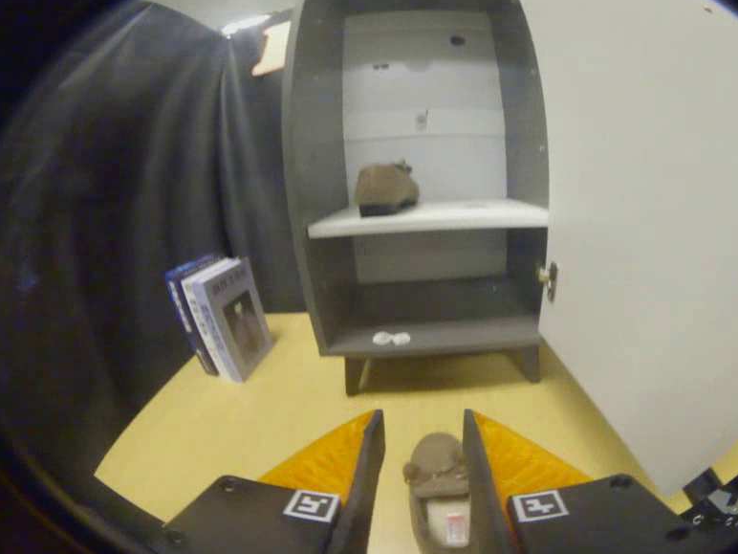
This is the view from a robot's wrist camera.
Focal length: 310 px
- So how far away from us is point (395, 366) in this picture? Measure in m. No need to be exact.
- Around 0.59 m
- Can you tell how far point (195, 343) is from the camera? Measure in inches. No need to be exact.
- Around 23 in
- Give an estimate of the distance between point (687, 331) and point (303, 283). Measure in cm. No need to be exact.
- Around 44 cm
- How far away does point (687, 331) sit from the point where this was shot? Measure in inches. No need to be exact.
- Around 6 in
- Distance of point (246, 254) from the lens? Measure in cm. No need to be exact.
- Around 90 cm
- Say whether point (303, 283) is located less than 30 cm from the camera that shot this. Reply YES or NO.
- NO
